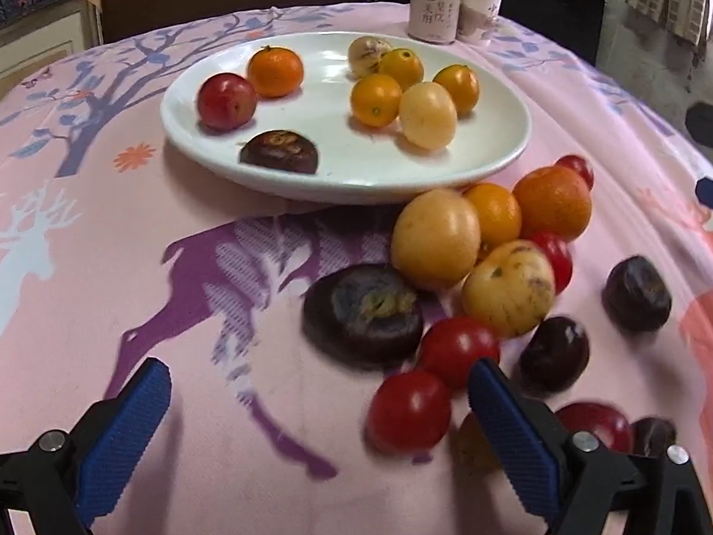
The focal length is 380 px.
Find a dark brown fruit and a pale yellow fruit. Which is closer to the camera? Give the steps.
Dark brown fruit: pixel (291, 152), depth ≈ 18.3 cm
Pale yellow fruit: pixel (509, 290), depth ≈ 12.8 cm
Comparison: 12.8 < 18.3
Answer: pale yellow fruit
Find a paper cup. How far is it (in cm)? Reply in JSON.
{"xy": [478, 2], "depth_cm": 37.9}
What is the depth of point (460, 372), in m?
0.120
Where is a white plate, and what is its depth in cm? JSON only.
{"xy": [362, 168], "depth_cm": 21.3}
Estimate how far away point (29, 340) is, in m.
0.146
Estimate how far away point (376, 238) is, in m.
0.189
